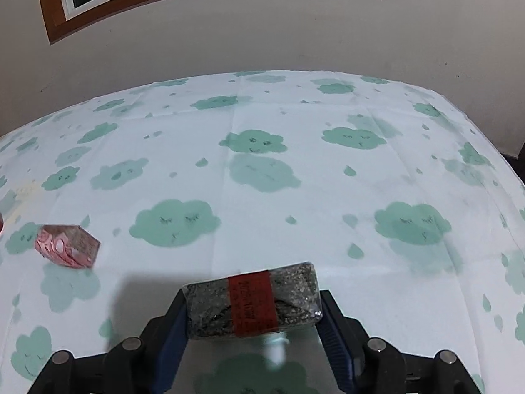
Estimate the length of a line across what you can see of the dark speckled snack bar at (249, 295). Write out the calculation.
True size ~ 2.6 cm
Endpoints: (246, 274), (257, 334)
Apparent size = sqrt((257 - 246)**2 + (334 - 274)**2) = 61 px
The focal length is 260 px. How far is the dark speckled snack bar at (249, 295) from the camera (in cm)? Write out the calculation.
Depth = focal length * true size / apparent size = 260 * 2.6 / 61 = 11.1 cm
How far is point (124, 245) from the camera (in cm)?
17.7
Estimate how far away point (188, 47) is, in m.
0.863
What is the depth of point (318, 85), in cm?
35.2
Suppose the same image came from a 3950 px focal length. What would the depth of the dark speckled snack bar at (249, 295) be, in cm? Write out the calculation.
Depth = focal length * true size / apparent size = 3950 * 2.6 / 61 = 168.4 cm
